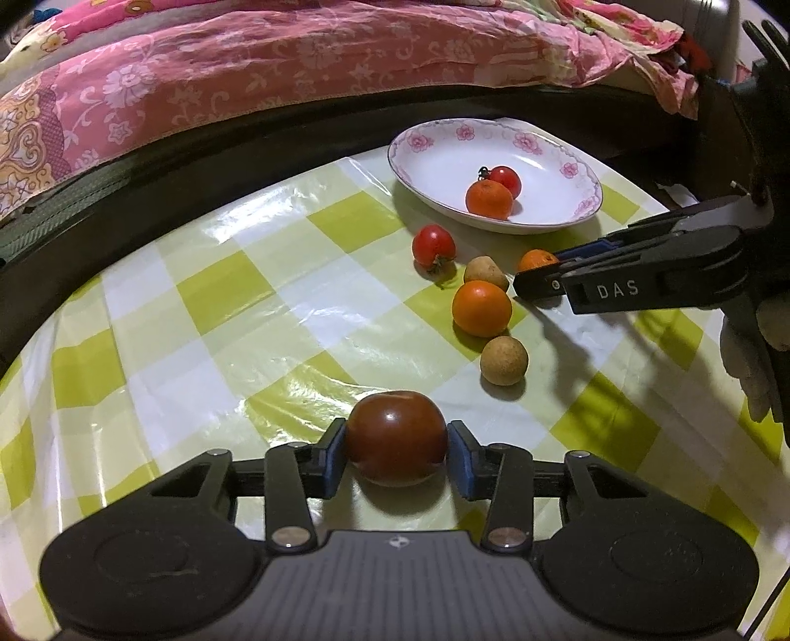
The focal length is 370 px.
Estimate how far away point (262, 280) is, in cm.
23.0
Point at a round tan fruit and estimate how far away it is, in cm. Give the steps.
Location: (503, 359)
Opposite edges: (500, 386), (508, 335)
Apparent size = √((508 - 500)² + (386 - 335)²) = 52 px
Real size ≈ 2.7 cm
Distance = focal length · real size / apparent size = 370 · 2.7 / 52 = 19.2 cm
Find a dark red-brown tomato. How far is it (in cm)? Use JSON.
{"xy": [395, 436], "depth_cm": 12.5}
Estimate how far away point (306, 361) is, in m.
0.195
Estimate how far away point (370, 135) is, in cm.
31.8
